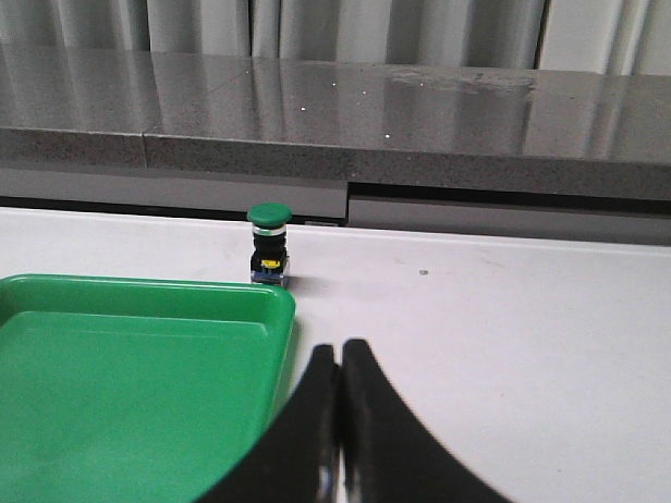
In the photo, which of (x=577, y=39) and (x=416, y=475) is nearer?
(x=416, y=475)

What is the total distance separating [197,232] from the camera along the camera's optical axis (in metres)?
0.601

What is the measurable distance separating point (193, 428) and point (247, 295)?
0.400 feet

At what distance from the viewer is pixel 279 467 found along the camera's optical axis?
2.79 inches

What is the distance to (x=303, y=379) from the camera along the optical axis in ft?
0.318

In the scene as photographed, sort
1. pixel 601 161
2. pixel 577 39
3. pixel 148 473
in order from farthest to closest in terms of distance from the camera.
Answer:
1. pixel 577 39
2. pixel 601 161
3. pixel 148 473

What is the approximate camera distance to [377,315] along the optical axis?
1.527ft

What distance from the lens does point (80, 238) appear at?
0.584 m

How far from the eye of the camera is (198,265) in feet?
1.762

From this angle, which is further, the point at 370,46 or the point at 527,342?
the point at 370,46

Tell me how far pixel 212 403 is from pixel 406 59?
3.040 ft

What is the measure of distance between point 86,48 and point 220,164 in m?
0.723

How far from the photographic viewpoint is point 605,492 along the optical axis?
1.024 ft

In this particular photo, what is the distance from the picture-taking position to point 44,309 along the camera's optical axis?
45.9cm

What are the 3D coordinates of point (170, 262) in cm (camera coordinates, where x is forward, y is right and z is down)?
(53.8, -16.5, 1.1)

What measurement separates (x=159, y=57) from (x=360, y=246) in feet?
2.316

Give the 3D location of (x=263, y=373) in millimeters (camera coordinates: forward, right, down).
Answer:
(368, -49, 84)

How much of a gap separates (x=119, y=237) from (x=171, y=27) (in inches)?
26.49

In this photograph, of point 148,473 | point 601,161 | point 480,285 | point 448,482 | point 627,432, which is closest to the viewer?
point 448,482

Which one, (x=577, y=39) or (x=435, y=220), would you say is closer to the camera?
(x=435, y=220)

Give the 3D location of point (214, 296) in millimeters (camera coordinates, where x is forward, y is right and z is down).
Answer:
(447, -101, 37)

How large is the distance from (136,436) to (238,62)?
83.5cm

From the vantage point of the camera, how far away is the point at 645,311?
478 mm
